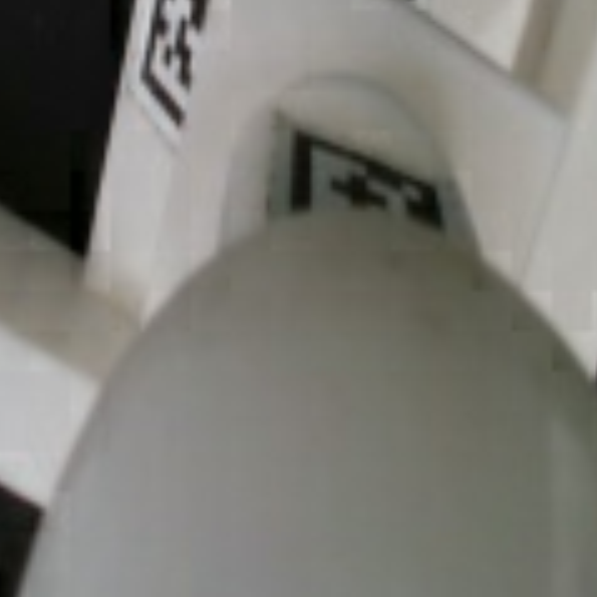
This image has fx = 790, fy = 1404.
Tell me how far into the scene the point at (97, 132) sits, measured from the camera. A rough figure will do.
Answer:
19 cm.
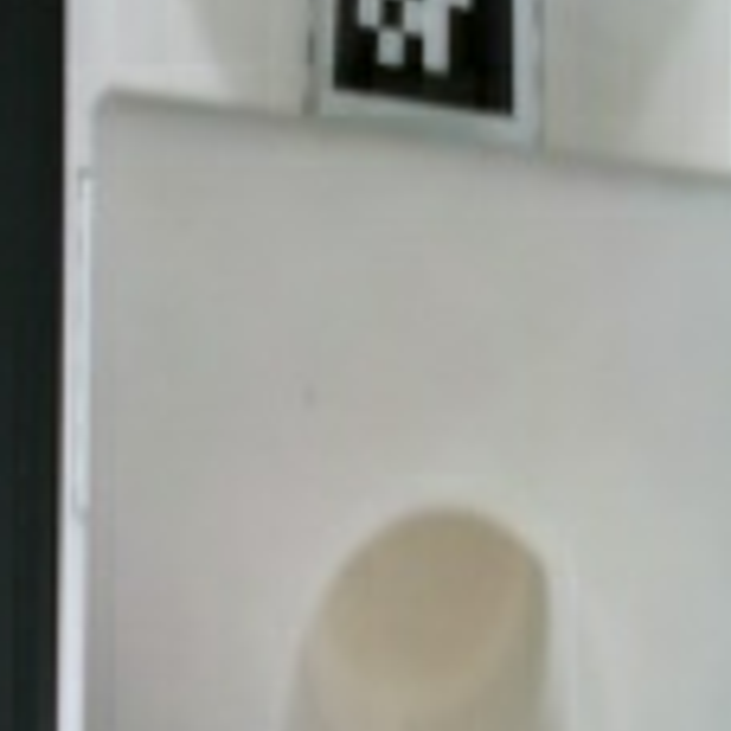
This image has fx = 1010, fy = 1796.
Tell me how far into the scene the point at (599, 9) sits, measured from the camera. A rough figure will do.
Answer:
13 cm.
